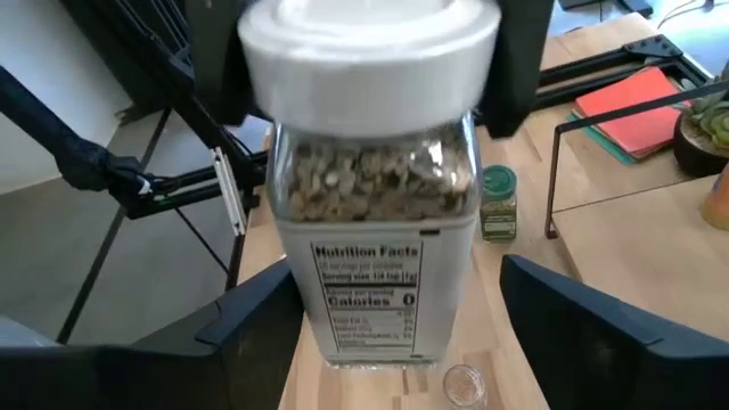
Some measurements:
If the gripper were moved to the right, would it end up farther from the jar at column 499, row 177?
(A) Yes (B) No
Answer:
B
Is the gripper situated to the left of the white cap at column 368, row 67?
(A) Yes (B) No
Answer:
B
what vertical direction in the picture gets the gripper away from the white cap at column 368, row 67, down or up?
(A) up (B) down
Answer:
B
